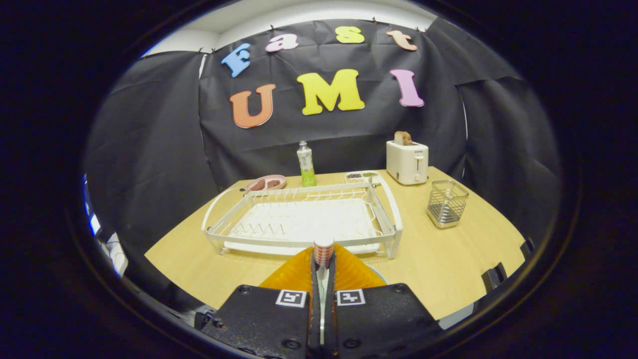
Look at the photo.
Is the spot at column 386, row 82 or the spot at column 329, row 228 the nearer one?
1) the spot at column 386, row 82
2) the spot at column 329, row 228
2
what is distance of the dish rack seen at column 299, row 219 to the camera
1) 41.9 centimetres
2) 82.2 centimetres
1
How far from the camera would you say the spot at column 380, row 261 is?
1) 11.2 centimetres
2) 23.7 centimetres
2
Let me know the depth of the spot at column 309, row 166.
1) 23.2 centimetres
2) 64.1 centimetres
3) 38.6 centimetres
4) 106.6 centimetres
2
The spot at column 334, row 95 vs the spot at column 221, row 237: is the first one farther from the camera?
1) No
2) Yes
2
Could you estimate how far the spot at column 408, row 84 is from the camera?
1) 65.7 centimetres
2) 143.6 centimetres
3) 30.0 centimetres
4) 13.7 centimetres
1
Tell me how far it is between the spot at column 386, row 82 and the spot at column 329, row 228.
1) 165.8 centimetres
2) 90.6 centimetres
2
